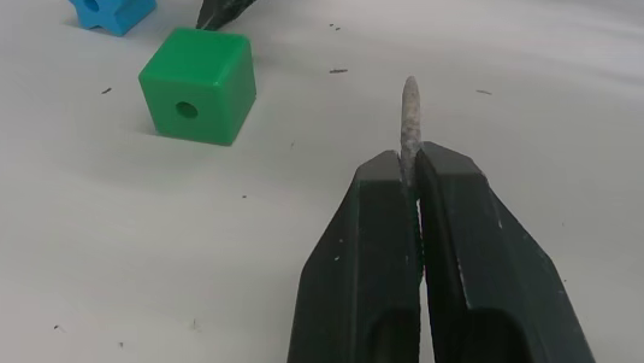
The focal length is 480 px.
Which direction, left or right, would you tug the lime green block at 196,81 to get it nearer the middle of the image?
right
To approach the lime green block at 196,81, should a gripper at the image's centre head right or left in the picture?
left
